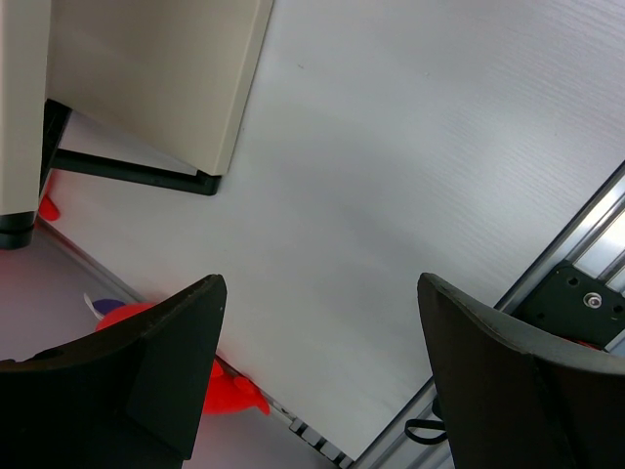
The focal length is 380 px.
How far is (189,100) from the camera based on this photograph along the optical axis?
0.377 meters

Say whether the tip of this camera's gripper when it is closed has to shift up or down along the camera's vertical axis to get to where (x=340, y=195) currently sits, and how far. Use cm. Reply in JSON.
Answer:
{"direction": "up", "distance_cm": 5.8}

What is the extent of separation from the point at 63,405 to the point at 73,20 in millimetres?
481

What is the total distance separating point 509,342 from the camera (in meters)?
0.080

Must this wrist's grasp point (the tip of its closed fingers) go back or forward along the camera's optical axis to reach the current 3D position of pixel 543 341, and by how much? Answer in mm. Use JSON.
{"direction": "back", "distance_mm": 68}

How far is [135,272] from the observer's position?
49.4 cm

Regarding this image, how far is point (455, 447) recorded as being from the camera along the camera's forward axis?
107 millimetres

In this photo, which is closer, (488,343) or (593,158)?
(488,343)

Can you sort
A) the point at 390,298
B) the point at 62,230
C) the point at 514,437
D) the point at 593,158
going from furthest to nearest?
the point at 62,230
the point at 390,298
the point at 593,158
the point at 514,437

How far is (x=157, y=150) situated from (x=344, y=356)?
0.310m

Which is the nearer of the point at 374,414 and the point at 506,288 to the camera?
the point at 506,288

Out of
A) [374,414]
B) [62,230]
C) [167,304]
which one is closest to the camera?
[167,304]

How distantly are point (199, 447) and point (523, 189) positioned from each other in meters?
0.455

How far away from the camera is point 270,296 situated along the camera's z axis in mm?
433

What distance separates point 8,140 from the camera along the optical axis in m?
0.189

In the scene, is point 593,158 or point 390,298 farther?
point 390,298

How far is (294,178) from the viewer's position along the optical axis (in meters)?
0.388

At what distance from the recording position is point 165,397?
9.4 cm

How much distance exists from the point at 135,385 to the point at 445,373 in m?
0.085

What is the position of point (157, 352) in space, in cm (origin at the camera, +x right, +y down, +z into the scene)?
(-3.8, 2.8, 8.9)

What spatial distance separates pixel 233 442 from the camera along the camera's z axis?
1.559 feet

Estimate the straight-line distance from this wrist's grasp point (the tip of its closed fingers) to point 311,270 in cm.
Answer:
25.9

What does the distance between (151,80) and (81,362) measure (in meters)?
0.390

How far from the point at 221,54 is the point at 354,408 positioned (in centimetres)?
39.9

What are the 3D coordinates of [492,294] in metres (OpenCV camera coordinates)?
(0.162, 0.055, 0.351)

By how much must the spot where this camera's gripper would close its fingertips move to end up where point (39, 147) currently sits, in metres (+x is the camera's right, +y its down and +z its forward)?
(-0.150, -0.066, 0.053)

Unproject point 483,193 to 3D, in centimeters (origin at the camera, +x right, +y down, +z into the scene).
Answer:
(14.5, -3.6, 33.2)
